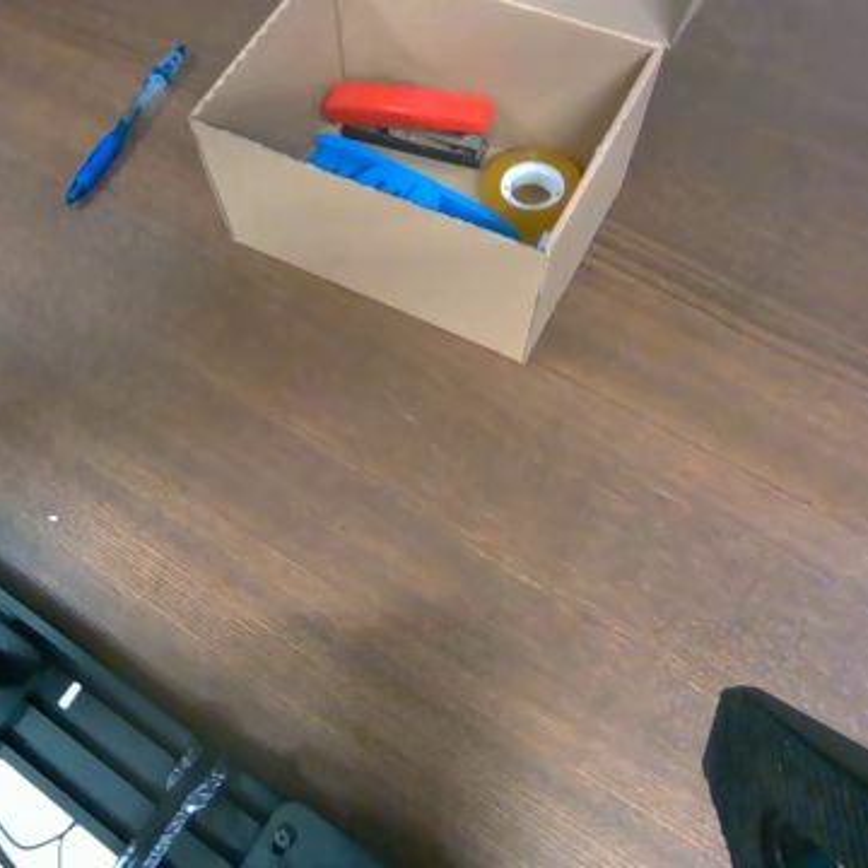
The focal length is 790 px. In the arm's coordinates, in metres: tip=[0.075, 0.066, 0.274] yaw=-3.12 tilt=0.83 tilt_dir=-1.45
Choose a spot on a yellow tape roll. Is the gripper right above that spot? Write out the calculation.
Yellow tape roll: pixel (529, 179)
Where the gripper would land: (406, 750)
Gap right in the picture ≈ 0.081 m
Gap up in the picture ≈ 0.309 m
Picture right, in the arm's axes = (cos(yaw), sin(yaw)) = (cos(-3.12), sin(-3.12)) = (-1.000, -0.022)
Picture up, in the arm's axes = (-sin(yaw), cos(yaw)) = (0.022, -1.000)
Move = gap right * picture right + gap up * picture up = 0.081 * (-1.000, -0.022) + 0.309 * (0.022, -1.000) = (-0.074, -0.311) m
Target = tip + move = (0.075, 0.066) + (-0.074, -0.311) = (0.001, -0.245) m
Distance to move = sqrt((-0.074)^2 + (-0.311)^2) = 0.320 m
Lined up (within 0.02 m)? 0.320 >= 0.02, so no
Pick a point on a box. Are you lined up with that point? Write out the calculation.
Box: pixel (562, 56)
Where the gripper would land: (406, 750)
Gap right in the picture ≈ 0.093 m
Gap up in the picture ≈ 0.333 m
Picture right, in the arm's axes = (cos(yaw), sin(yaw)) = (cos(-3.12), sin(-3.12)) = (-1.000, -0.022)
Picture up, in the arm's axes = (-sin(yaw), cos(yaw)) = (0.022, -1.000)
Move = gap right * picture right + gap up * picture up = 0.093 * (-1.000, -0.022) + 0.333 * (0.022, -1.000) = (-0.086, -0.335) m
Target = tip + move = (0.075, 0.066) + (-0.086, -0.335) = (-0.011, -0.269) m
Distance to move = sqrt((-0.086)^2 + (-0.335)^2) = 0.346 m
Lined up (within 0.02 m)? 0.346 >= 0.02, so no
